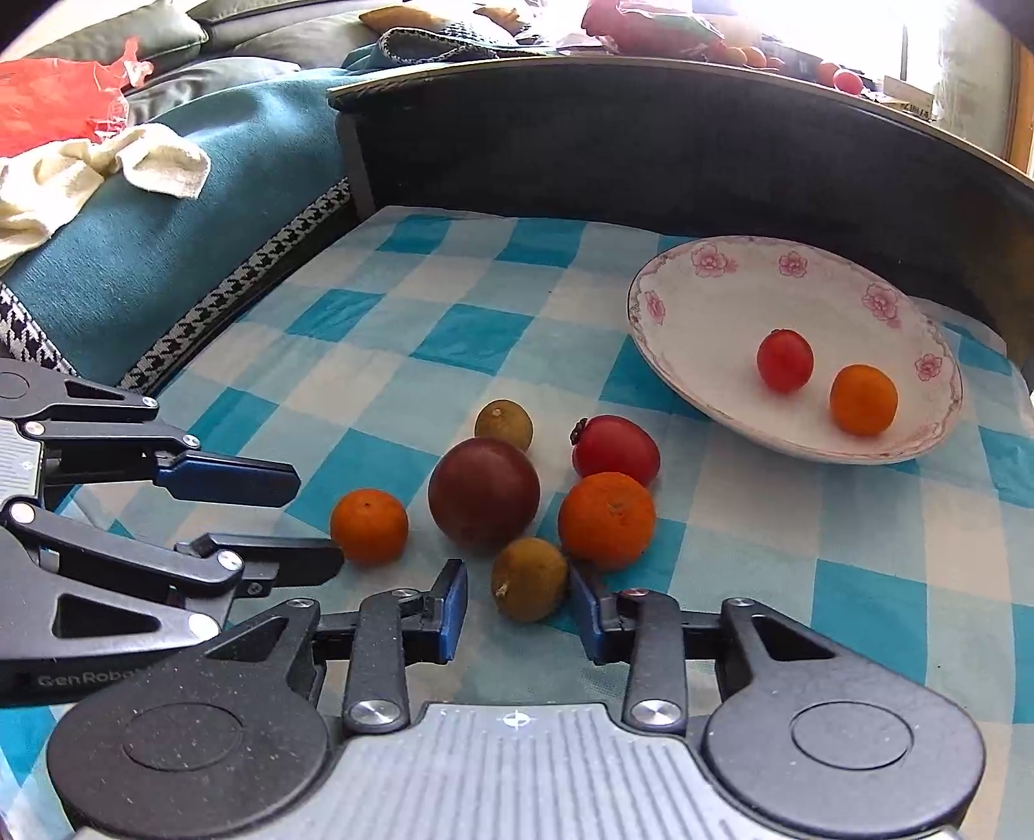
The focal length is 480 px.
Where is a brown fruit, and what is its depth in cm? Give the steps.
Location: (503, 424)
Opposite edges: (478, 414), (533, 432)
Span in the image = √((533 − 478)² + (432 − 414)²) = 58 px
Real span ≈ 2.4 cm
Depth = focal length × real span / span in the image = 480 × 2.4 / 58 = 19.9 cm
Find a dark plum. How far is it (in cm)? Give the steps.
Location: (483, 492)
Opposite edges: (445, 533), (524, 453)
Span in the image = √((524 − 445)² + (533 − 453)²) = 112 px
Real span ≈ 4.0 cm
Depth = focal length × real span / span in the image = 480 × 4.0 / 112 = 17.1 cm
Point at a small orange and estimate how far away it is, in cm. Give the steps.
Location: (369, 525)
Opposite edges: (369, 488), (369, 567)
Span in the image = 567 − 488 = 79 px
Real span ≈ 3.0 cm
Depth = focal length × real span / span in the image = 480 × 3.0 / 79 = 18.2 cm
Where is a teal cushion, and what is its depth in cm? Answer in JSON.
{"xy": [168, 258], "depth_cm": 25.1}
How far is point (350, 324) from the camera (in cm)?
28.7
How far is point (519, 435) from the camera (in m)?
0.193
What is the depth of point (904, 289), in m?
0.239
